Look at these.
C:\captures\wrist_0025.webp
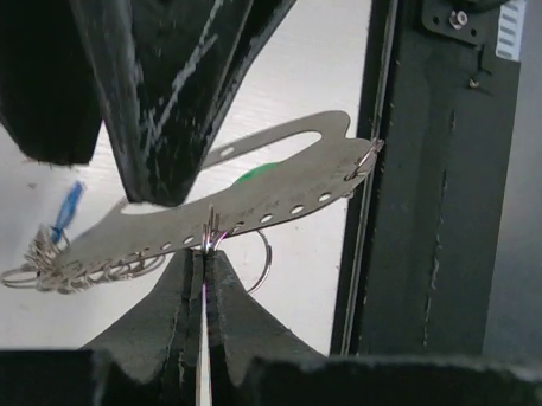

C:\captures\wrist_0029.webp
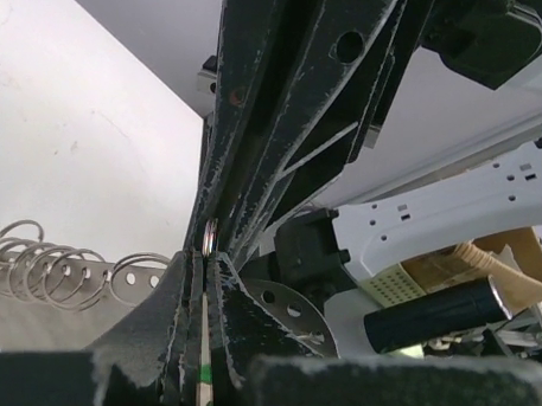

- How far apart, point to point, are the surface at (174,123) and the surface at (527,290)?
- 66.8 cm
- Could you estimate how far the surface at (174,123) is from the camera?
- 63.7 cm
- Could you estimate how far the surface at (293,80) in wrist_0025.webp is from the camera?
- 38.7 cm
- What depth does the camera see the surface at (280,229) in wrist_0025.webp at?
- 38.6 cm
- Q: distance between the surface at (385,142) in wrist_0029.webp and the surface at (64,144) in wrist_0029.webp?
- 51.6 cm
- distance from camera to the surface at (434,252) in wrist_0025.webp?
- 45.0 cm
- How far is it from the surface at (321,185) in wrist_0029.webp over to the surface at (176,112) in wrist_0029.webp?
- 48.9 cm
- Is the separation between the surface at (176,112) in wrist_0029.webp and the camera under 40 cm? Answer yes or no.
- no
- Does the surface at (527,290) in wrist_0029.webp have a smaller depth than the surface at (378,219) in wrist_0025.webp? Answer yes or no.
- no
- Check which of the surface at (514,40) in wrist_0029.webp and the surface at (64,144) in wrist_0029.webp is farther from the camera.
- the surface at (64,144) in wrist_0029.webp
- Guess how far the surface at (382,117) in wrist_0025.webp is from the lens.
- 43.3 cm
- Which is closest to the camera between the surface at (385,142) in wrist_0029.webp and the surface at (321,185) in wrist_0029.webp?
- the surface at (321,185) in wrist_0029.webp
